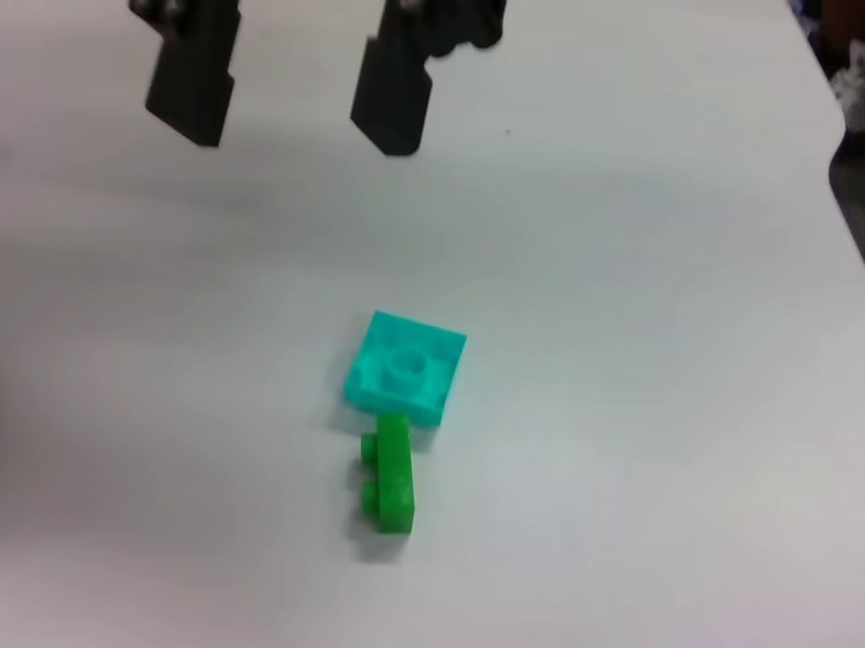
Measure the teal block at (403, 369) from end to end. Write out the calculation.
Real size ≈ 3.0 cm
Endpoints: (357, 355), (450, 384)
Size in the image = sqrt((450 - 357)^2 + (384 - 355)^2) = 97 px
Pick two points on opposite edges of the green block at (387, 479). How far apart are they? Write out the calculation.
Real size ≈ 3.3 cm
Endpoints: (386, 415), (389, 532)
Size in the image = sqrt((389 - 386)^2 + (532 - 415)^2) = 117 px
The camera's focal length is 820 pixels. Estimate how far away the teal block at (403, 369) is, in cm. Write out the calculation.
Distance = focal length * real size / size in the image = 820 * 3.0 / 97 = 25.4 cm
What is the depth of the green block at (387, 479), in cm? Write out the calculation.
Distance = focal length * real size / size in the image = 820 * 3.3 / 117 = 23.1 cm
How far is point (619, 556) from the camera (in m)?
0.234
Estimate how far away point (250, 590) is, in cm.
21.7
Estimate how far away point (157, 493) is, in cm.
23.1
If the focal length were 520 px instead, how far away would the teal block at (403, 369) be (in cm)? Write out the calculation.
Distance = focal length * real size / size in the image = 520 * 3.0 / 97 = 16.1 cm
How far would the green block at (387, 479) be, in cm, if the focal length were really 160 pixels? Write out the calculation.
Distance = focal length * real size / size in the image = 160 * 3.3 / 117 = 4.5 cm
